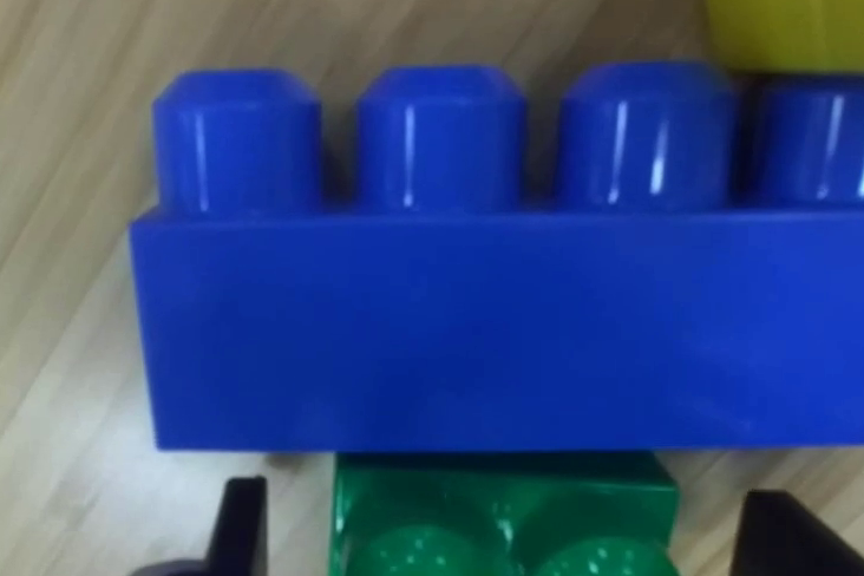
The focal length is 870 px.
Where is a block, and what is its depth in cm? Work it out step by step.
Pixel: (715, 298)
Edges: (561, 110), (567, 450)
Size in pixels = √((567 − 561)² + (450 − 110)²) = 340 px
True size ≈ 5.2 cm
Distance from the camera = focal length × true size ÷ size in pixels = 870 × 5.2 ÷ 340 = 13.3 cm
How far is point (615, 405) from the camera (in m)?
0.134
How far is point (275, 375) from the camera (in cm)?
13.2
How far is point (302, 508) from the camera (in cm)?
17.5
